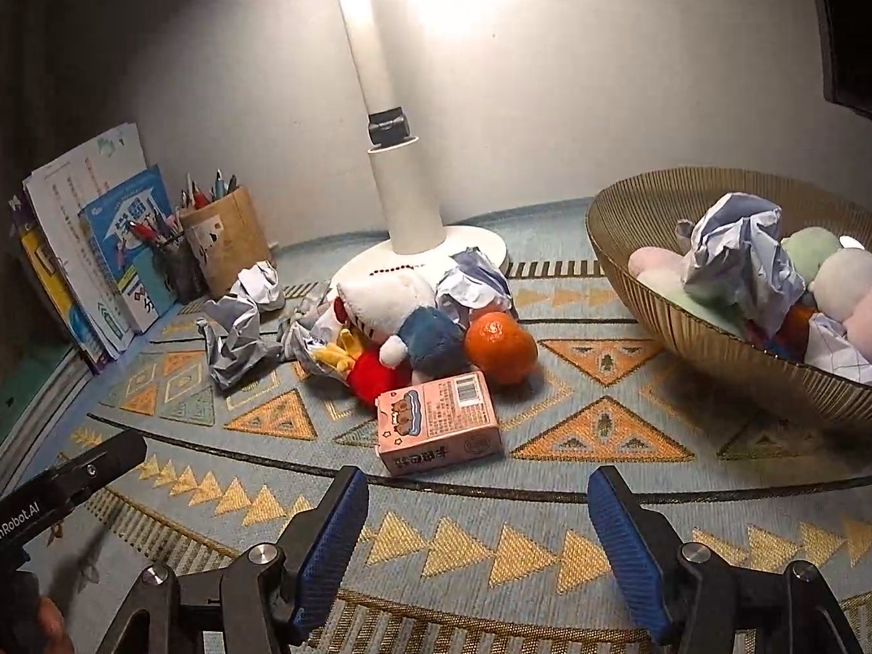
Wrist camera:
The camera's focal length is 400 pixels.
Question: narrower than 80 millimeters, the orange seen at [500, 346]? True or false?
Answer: true

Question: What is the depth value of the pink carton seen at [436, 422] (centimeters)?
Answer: 18.4 centimeters

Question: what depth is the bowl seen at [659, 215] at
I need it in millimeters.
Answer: 263 millimeters

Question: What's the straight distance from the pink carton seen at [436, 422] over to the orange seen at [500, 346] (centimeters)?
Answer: 5.0 centimeters

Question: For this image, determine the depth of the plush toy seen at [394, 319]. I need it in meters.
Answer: 0.213 meters

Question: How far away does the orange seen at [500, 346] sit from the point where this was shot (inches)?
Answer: 7.9 inches

